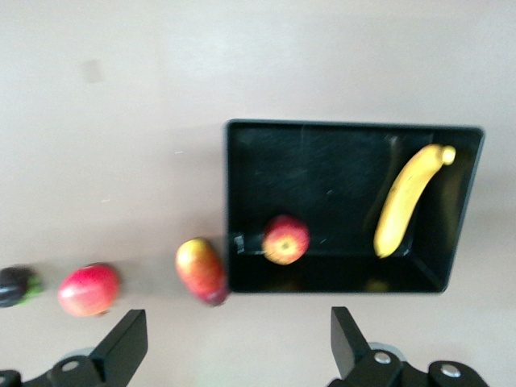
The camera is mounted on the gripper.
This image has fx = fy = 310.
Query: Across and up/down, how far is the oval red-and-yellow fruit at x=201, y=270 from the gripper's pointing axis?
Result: left: 8.2 centimeters, then down: 8.1 centimeters
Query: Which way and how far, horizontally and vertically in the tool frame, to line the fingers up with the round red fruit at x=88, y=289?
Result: left: 25.5 centimeters, then down: 10.8 centimeters
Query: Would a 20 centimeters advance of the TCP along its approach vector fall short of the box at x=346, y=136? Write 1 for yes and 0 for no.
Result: 1
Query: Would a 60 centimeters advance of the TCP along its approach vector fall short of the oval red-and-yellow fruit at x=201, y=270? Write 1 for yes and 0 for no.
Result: 0
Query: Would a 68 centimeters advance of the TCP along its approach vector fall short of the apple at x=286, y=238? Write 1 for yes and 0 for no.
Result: 0
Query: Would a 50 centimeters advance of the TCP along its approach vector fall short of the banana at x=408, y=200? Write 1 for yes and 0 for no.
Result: 0
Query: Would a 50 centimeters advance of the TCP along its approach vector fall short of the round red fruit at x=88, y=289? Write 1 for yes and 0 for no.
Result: 0
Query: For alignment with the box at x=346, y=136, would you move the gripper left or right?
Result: right
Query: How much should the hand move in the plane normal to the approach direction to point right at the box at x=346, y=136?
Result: right: 14.0 centimeters, then up: 12.6 centimeters
